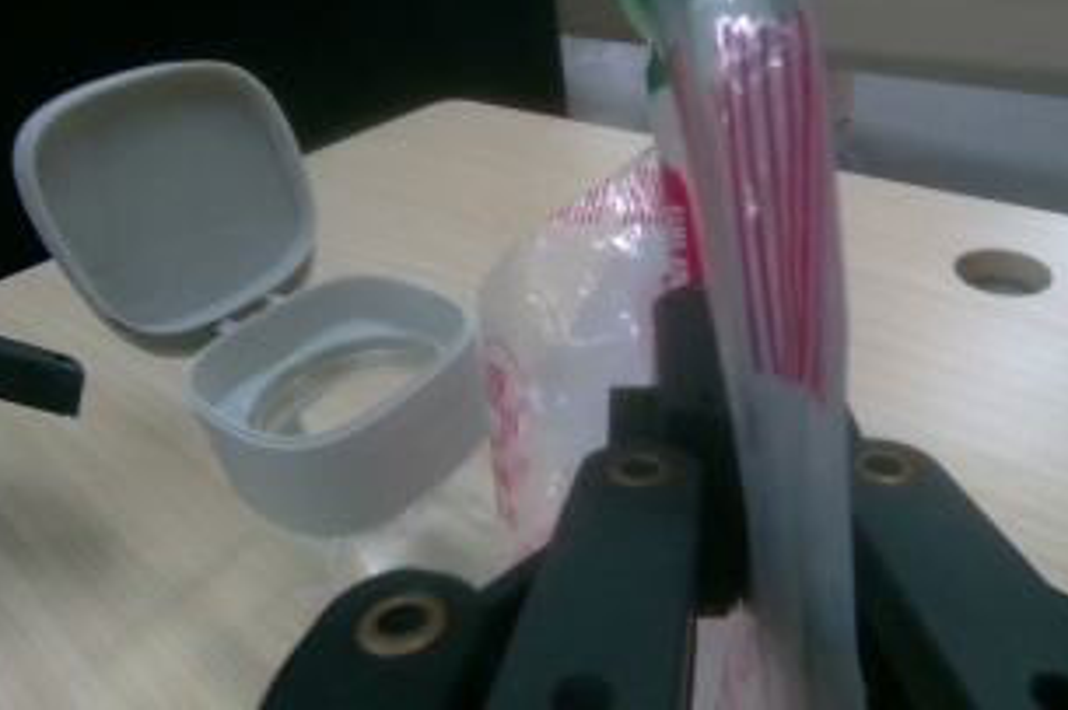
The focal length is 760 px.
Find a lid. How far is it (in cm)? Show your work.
Position in the image: (162, 183)
Edge pixels: (112, 78), (231, 316)
Size in the image = √((231 - 112)² + (316 - 78)²) = 266 px
Real size ≈ 7.7 cm
Depth = focal length · real size / size in the image = 760 · 7.7 / 266 = 22.0 cm
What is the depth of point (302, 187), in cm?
26.2
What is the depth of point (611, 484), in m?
0.07
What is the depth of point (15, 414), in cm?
38.4
